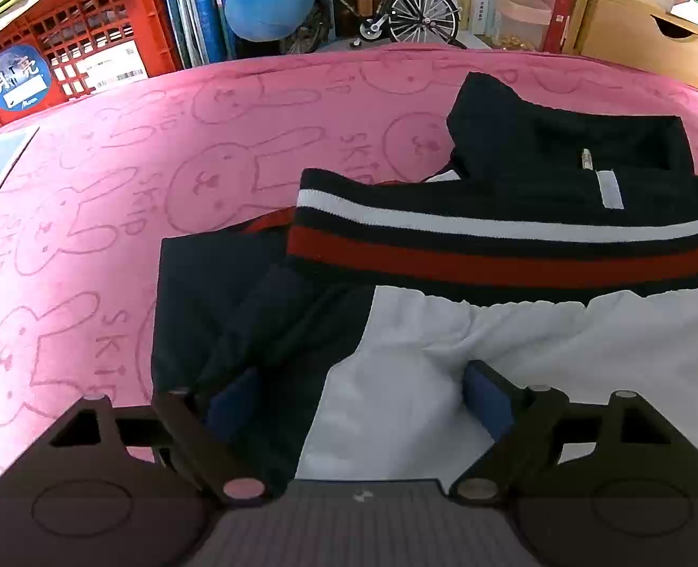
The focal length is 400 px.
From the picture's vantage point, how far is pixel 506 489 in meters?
0.06

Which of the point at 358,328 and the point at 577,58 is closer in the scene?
the point at 358,328

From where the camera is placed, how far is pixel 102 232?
242 millimetres

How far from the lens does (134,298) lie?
216mm

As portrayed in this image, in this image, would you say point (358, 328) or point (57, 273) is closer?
point (358, 328)

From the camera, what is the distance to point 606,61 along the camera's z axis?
31.1 centimetres

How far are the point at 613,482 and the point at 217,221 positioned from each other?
23.6 centimetres

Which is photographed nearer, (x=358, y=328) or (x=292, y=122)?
(x=358, y=328)

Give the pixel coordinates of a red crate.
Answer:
(93, 33)

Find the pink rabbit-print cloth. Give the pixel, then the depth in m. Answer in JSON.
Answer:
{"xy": [97, 197], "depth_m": 0.258}

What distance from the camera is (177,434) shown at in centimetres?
7.6

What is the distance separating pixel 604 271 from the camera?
6.70 inches

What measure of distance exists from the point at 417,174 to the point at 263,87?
15.9 cm

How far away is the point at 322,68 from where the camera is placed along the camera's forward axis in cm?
31.4

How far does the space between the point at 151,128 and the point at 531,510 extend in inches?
13.67

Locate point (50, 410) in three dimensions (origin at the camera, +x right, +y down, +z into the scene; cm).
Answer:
(-17.8, 7.5, 18.2)

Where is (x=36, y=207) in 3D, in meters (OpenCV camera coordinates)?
(-0.265, -0.064, 0.260)

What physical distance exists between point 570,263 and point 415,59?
9.70 inches

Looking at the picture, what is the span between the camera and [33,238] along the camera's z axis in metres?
0.24
